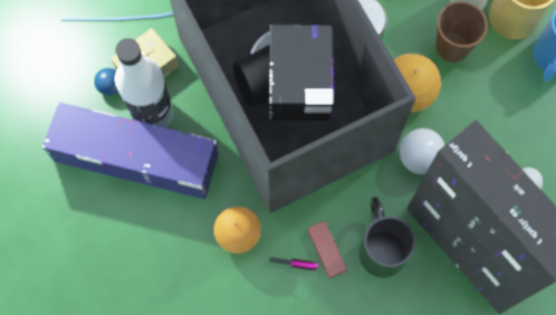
**Where along the depth axis is the box @ (x=302, y=73), counting from the camera, in cm? Round it. Return JSON.**
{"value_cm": 115}

**How far away from the viewer does point (x=524, y=185) sit, in cm? Round it. Return JSON.**
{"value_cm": 101}

**Find the depth of the bottle @ (x=142, y=85). [cm] Round it. Return JSON.**
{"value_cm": 117}

**How far do you reckon the box @ (x=302, y=73) is from the bottle @ (x=142, y=85), in cm? Round it. Return JSON.**
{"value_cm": 20}

**Which is the more distant of point (x=479, y=174) and point (x=334, y=13)? Return JSON.**
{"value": "point (x=334, y=13)"}

**If I'm looking through this camera, how far away is point (x=255, y=297), in cm? Round it. Return JSON.**
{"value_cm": 126}

**What is the depth value of point (x=482, y=174), in cm? Round it. Return JSON.**
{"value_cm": 102}

